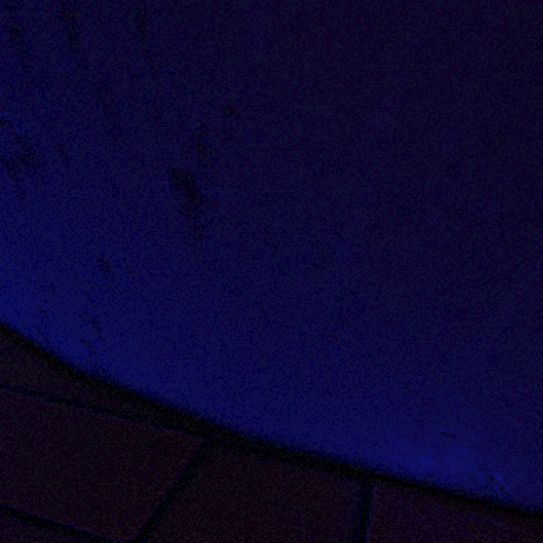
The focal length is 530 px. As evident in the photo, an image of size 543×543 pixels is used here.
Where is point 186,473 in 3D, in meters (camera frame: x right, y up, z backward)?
(-0.22, -0.51, -1.27)

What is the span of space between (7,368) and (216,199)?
115 centimetres

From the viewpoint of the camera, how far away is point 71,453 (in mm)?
1300

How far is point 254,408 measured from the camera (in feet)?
4.28

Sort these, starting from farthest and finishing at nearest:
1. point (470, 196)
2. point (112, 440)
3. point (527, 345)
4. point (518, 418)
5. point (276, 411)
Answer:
point (112, 440), point (276, 411), point (518, 418), point (527, 345), point (470, 196)

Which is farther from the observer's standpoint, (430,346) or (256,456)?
(256,456)

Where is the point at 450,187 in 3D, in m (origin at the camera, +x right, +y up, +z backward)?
(0.27, 0.12, -0.88)

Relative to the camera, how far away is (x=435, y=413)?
112 centimetres

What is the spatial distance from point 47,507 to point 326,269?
81 cm

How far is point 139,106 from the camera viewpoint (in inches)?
39.1

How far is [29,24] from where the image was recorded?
1.03 m

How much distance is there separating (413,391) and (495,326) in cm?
22

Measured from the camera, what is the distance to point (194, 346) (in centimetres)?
126

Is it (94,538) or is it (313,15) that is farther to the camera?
(94,538)

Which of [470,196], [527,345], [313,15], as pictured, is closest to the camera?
[313,15]

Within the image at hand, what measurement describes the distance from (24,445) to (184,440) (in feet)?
1.40

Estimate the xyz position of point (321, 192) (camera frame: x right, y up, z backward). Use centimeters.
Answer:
(8, 13, -95)

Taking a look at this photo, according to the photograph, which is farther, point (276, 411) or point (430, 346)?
point (276, 411)

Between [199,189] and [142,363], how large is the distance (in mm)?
615

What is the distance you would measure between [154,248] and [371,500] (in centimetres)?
78

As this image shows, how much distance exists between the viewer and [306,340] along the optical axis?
3.68 feet

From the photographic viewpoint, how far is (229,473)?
1287mm

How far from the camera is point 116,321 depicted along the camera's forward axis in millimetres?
1371
